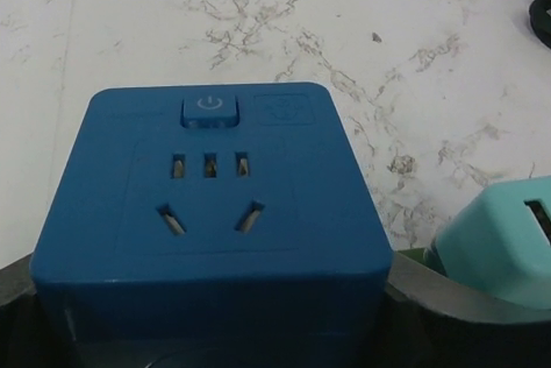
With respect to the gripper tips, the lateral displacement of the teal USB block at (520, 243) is 7.2 centimeters right.
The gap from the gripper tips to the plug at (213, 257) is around 7.4 centimeters.
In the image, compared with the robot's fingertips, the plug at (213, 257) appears lower.
